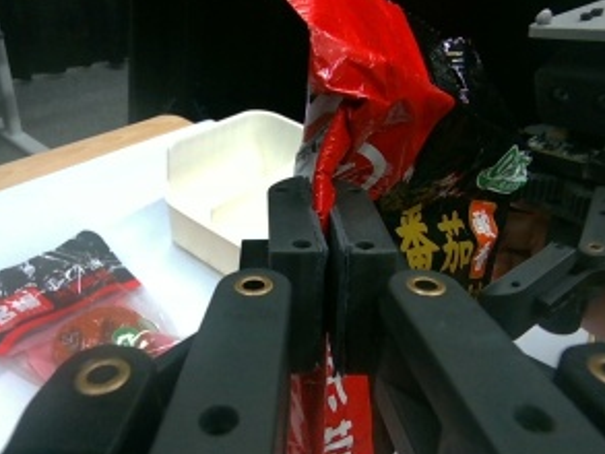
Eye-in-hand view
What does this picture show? A black two-finger gripper holds a red and black food packet above a white table with an open off-white container and another packet on it.
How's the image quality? Low-res and slightly soft, bright table, dark background
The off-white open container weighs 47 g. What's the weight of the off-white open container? The off-white open container weighs 47 g.
Would you say the noodle bag seen at column 426, row 180 sits under 6 centimeters away from the camera? (Y/N) N
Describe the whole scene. Black gripper fingers are closed on a shiny red and black packet with East Asian characters printed on it. An open, empty-looking off-white container sits on the white tabletop behind, with a partly clear packet to the left. The background is mostly dark, with some black mechanical hardware on the right.
Camera distance of pixel column 27, row 199? Measure in centimeters. 41.6 centimeters
